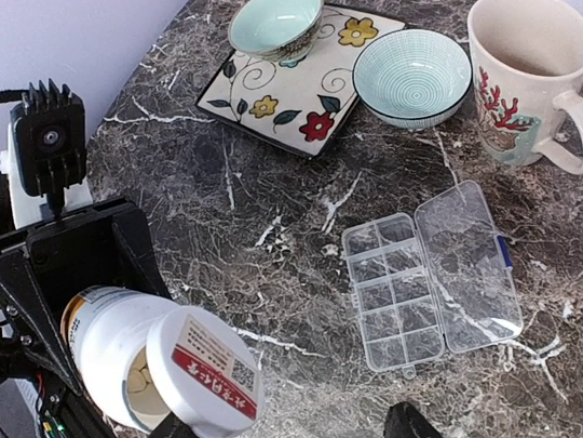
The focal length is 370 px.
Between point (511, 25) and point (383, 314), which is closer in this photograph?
point (511, 25)

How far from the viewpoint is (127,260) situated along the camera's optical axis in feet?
0.593

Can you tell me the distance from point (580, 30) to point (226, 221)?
375mm

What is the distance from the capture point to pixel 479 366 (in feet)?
0.850

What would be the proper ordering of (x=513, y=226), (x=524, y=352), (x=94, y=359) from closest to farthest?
(x=94, y=359) → (x=524, y=352) → (x=513, y=226)

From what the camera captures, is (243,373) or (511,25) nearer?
(243,373)

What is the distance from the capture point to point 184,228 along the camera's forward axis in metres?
0.422

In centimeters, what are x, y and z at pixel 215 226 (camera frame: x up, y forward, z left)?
(-0.8, 40.5, 8.4)

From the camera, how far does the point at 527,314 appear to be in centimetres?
25.7

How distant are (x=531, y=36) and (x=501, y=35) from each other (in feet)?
0.085

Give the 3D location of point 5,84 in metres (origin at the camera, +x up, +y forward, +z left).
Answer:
(0.222, 0.448, 0.460)

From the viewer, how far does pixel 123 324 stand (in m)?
0.102

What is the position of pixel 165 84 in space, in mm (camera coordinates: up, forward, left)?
(212, 535, 197)

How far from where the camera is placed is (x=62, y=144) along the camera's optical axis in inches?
5.85

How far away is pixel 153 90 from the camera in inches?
21.44

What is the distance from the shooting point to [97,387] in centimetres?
9.7

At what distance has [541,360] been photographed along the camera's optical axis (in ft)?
0.785

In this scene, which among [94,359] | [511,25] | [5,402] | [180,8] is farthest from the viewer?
[180,8]

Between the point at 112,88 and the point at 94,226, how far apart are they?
537 mm

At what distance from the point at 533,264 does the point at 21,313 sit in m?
0.356

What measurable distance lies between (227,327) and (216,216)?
303 mm

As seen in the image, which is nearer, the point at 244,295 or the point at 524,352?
the point at 524,352

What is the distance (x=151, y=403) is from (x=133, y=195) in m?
0.432
